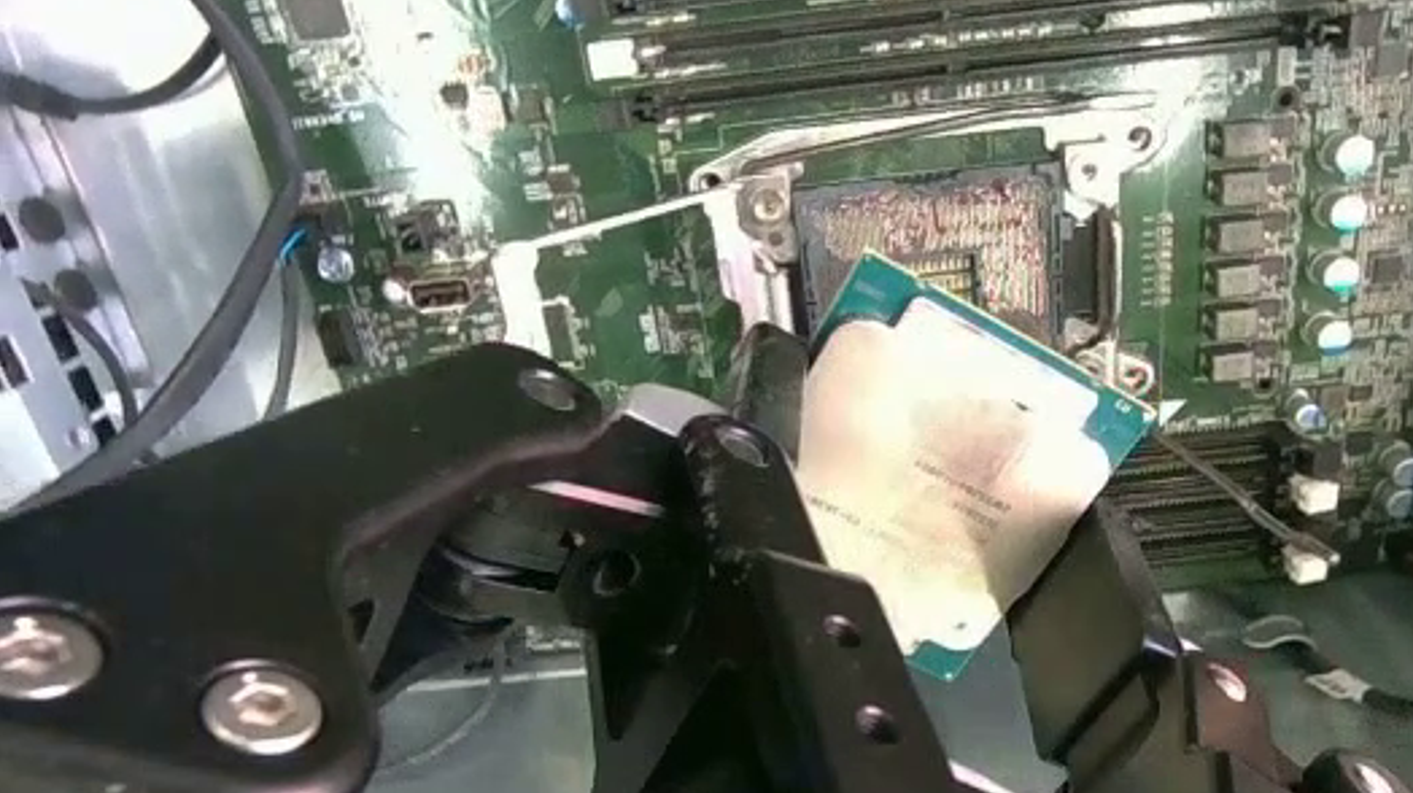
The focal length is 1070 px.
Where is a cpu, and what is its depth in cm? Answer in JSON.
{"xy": [955, 459], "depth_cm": 14.2}
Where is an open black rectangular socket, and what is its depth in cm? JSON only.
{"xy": [939, 236], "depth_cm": 24.0}
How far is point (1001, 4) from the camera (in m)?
0.22
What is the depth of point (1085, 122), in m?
0.23
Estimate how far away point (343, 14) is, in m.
0.22
